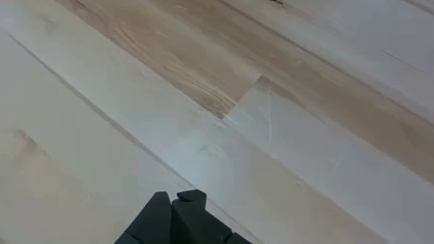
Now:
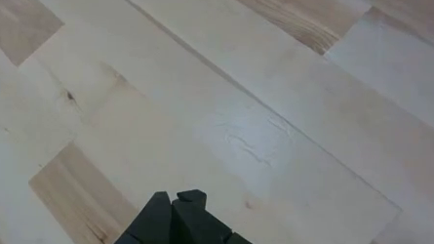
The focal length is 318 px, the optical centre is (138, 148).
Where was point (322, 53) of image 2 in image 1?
[221, 117]
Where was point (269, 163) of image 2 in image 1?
hidden
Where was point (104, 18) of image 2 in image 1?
[16, 78]
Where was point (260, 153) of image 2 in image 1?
hidden
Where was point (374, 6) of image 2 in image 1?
[263, 75]
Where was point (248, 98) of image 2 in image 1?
[155, 162]
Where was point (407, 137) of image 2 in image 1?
[294, 197]
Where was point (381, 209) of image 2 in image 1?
out of view
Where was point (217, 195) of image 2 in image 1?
out of view
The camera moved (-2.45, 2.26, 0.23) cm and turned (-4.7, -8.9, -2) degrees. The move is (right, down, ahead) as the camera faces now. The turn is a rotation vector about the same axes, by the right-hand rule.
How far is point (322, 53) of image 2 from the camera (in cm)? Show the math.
Match in image 1: (221, 117)
Lens distortion: small
With the camera's turn undone = (221, 117) rotated by (4.7, 8.9, 2) degrees = (279, 92)
Shift in x = 279 - 322 = -43 px
Pixels from centre = 279 - 138 = 141 px
Depth = (focal length · move right - pixels from centre · move ahead) / shift = (318 · (-2.45) - 141 · 0.23) / (-43) = (-779.1 - 32.43) / (-43) = -811.53 / (-43) = 18.9 cm
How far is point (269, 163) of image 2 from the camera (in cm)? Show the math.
Match in image 1: hidden, so can't triangulate
Depth ≈ 17.0 cm
